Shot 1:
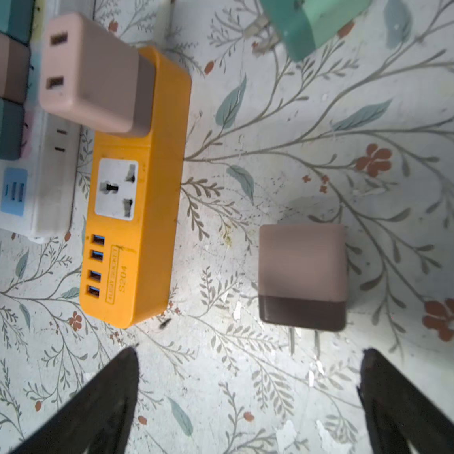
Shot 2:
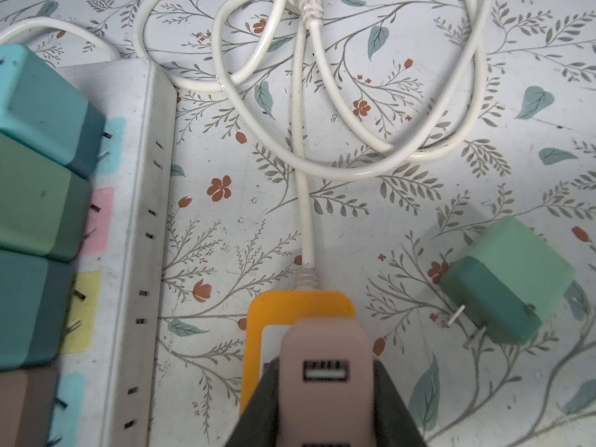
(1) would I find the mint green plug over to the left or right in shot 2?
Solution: left
